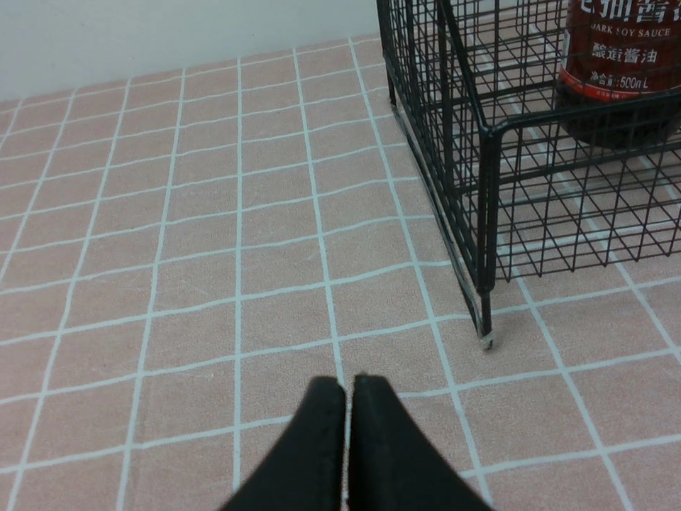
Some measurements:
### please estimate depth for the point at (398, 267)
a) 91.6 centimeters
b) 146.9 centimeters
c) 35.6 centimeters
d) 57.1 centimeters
c

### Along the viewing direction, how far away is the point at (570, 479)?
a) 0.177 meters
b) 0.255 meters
b

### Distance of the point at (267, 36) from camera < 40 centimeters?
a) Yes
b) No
b

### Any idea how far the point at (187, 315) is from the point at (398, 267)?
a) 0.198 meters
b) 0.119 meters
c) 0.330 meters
b

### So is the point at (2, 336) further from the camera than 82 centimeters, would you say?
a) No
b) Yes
a

